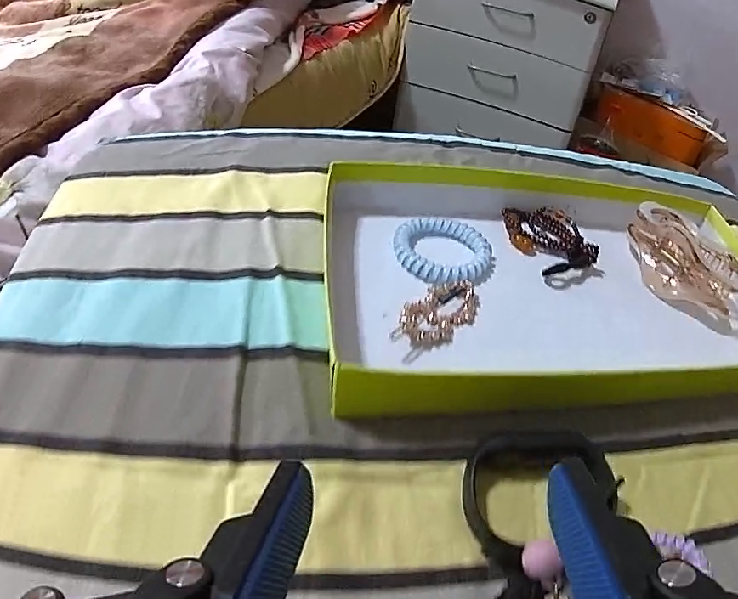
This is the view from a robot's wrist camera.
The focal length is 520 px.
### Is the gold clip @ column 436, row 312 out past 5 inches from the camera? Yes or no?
yes

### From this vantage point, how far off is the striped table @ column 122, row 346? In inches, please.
about 8.9 inches

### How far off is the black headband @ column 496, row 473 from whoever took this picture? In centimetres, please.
about 19.7 centimetres

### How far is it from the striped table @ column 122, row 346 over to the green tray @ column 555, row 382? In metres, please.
about 0.193 metres

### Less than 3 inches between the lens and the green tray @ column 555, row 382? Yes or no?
no

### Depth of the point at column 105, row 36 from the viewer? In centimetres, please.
about 71.8 centimetres

